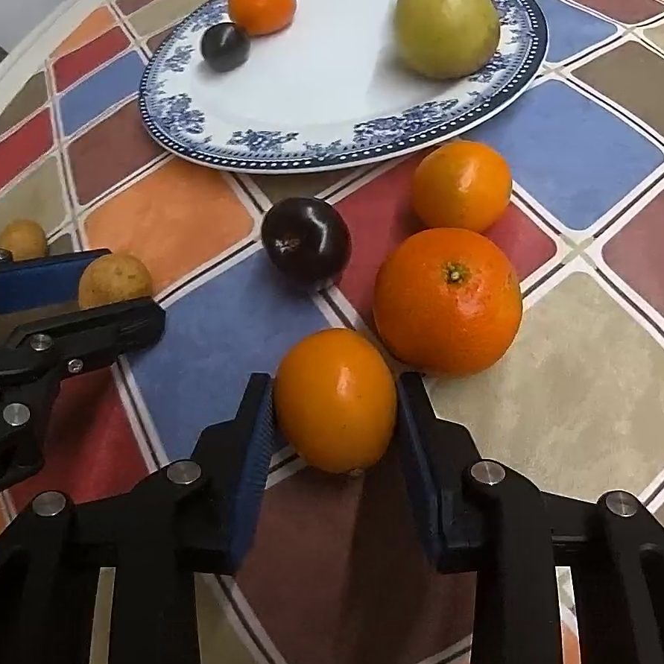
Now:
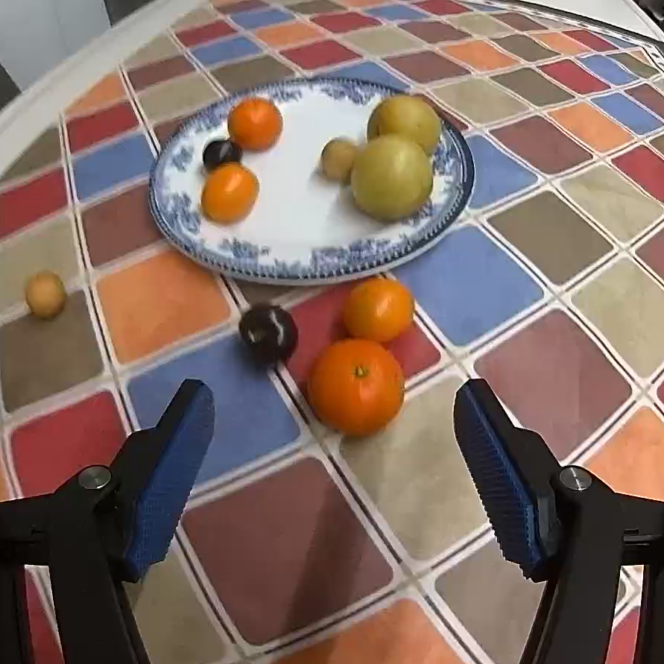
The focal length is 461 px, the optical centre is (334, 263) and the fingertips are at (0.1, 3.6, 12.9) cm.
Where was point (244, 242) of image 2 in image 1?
[262, 132]
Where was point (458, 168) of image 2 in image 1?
[523, 15]
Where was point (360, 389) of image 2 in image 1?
[459, 301]
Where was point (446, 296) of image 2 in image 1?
[544, 165]
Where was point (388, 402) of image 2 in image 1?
[503, 314]
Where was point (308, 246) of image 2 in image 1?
[349, 123]
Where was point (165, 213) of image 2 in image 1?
[159, 119]
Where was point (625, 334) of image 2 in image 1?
out of view
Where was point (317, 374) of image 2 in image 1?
[386, 289]
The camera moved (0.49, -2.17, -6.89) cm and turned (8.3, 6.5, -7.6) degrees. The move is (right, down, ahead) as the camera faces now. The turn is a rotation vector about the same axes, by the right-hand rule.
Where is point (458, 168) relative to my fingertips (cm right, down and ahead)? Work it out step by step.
In image 1: (523, 15)
Lens distortion: too large to triangulate
Depth ≈ 29.1 cm
Right of the camera ≈ 8.2 cm
Down from the camera ≈ -6.3 cm
Offset = (right, down, depth) - fingertips = (8.2, -6.3, 29.1) - (0.1, 3.6, 12.9) = (8.1, -9.9, 16.2) cm
Between the fingers? no
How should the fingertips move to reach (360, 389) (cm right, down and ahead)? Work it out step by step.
In image 1: (459, 301)
Lens distortion: small
With the camera's turn undone = (459, 301) rotated by (-8.3, -6.5, 7.6) degrees = (396, 381)
Parallax in x = 396 - 360 = 36 px
Pixels from centre = 396 - 334 = 62 px
Depth = (focal length * move right - pixels from centre * move ahead) / parallax = (461 * 0.49 - 62 * (-6.89)) / 36 = (225.89 - (-427.18)) / 36 = 653.07 / 36 = 18.1 cm
Right of the camera ≈ 1.1 cm
Down from the camera ≈ 5.1 cm
Offset = (right, down, depth) - fingertips = (1.1, 5.1, 18.1) - (0.1, 3.6, 12.9) = (1.0, 1.5, 5.2) cm
Between the fingers? no
